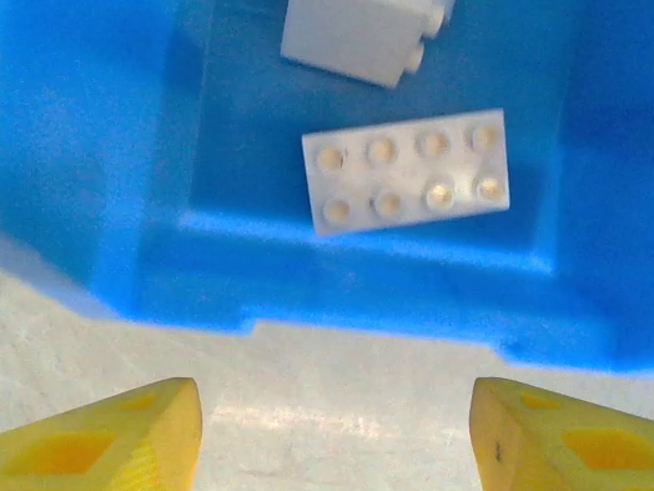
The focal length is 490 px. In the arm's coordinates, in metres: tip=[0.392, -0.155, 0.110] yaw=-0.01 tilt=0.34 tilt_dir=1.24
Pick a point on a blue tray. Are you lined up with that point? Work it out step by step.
Blue tray: pixel (126, 114)
Going straight down, the gripper lands at: (319, 340)
Offset right in the image ≈ -0.041 m
Offset up in the image ≈ 0.056 m
Image right, in the arm's axes = (cos(yaw), sin(yaw)) = (cos(-0.01), sin(-0.01)) = (1.000, -0.010)
Image up, in the arm's axes = (-sin(yaw), cos(yaw)) = (0.010, 1.000)
Move = offset right × image right + offset up × image up = -0.041 × (1.000, -0.010) + 0.056 × (0.010, 1.000) = (-0.040, 0.056) m
Target = tip + move = (0.392, -0.155) + (-0.040, 0.056) = (0.352, -0.099) m
Length of the move = √((-0.040)² + 0.056²) = 0.069 m
Lined up (within 0.02 m)? 0.069 ≥ 0.02, so no
